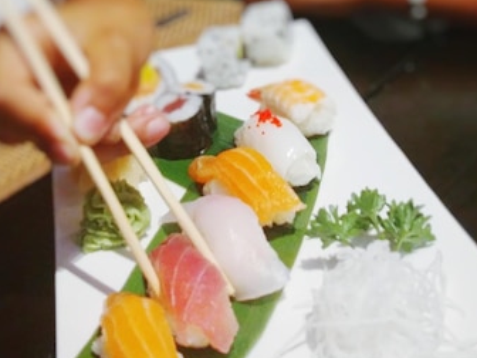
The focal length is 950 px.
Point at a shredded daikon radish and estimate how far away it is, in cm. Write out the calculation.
Pixel: (378, 313)
Edge pixels: (305, 337), (445, 291)
Size in the image = √((445 - 305)² + (337 - 291)²) = 147 px
Actual size ≈ 6.1 cm
Distance = focal length × actual size / size in the image = 950 × 6.1 / 147 = 39.4 cm
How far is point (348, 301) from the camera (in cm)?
40.0
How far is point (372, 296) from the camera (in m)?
0.400
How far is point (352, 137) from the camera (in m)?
0.464
